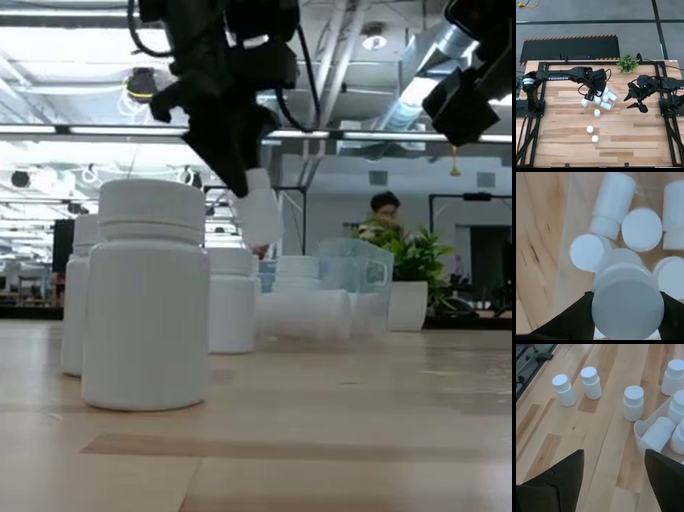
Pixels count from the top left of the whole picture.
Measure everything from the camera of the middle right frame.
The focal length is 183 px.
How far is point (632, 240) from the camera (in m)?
0.165
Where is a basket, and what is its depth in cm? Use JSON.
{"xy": [566, 233], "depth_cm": 25.8}
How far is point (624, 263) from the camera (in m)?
0.109
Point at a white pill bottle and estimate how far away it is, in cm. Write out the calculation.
Position in the image: (627, 306)
Opposite edges: (594, 295), (660, 295)
Apparent span = 660 − 594 = 66 px
Real span ≈ 3.2 cm
Distance from the camera = focal length × real span ÷ apparent span = 183 × 3.2 ÷ 66 = 8.9 cm
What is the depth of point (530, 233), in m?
0.269
